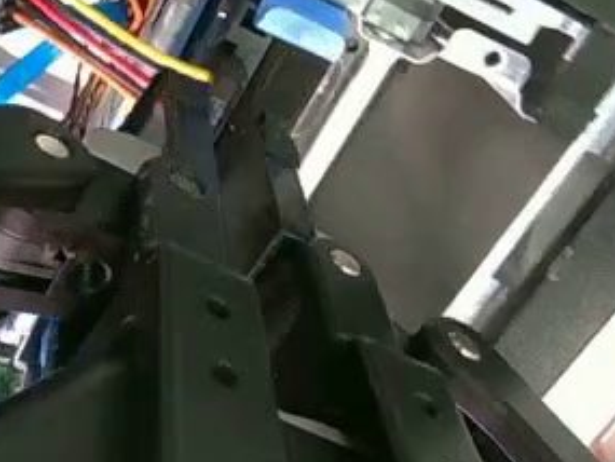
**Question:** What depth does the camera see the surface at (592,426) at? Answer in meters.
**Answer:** 0.449 meters

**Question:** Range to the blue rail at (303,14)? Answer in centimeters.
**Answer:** 15.6 centimeters

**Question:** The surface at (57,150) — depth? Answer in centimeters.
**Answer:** 11.4 centimeters

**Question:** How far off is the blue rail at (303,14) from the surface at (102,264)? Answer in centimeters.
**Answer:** 6.6 centimeters

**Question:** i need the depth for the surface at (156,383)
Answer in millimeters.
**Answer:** 79 millimeters

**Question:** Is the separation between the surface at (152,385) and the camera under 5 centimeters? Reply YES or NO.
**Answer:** NO

